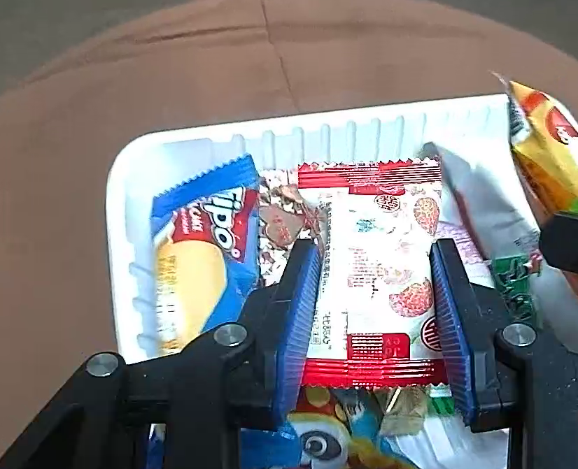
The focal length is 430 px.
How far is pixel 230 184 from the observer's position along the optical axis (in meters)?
0.22

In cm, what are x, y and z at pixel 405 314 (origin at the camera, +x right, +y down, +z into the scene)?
(3.2, 2.3, 11.8)

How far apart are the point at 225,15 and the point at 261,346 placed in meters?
0.32

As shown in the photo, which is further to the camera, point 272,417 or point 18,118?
point 18,118

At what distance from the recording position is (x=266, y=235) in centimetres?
20.8

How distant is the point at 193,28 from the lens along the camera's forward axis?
320mm

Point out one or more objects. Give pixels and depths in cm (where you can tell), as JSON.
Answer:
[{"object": "brown round table", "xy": [0, 184]}, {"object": "red-and-white strawberry snack packet", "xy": [373, 255], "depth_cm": 13.0}, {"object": "panda pack", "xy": [315, 449], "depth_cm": 16.1}, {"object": "orange bar", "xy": [568, 155], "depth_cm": 13.1}, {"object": "white tray", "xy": [123, 184], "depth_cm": 21.6}, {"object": "blue Tipo pack", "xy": [204, 226], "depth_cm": 20.7}]

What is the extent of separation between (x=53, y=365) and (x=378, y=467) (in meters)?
0.17

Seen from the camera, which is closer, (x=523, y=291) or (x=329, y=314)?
(x=329, y=314)

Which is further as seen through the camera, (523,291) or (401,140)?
(401,140)

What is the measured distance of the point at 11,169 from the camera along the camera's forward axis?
0.26 m

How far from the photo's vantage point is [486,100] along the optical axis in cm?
25.1

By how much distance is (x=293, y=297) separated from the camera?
0.10m

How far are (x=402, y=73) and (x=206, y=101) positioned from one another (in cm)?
15.5

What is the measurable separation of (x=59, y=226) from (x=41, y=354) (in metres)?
0.08

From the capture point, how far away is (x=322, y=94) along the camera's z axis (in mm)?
298

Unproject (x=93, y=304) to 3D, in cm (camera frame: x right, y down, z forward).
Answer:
(-10.9, 4.3, 22.2)

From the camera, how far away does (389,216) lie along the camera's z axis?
135 mm
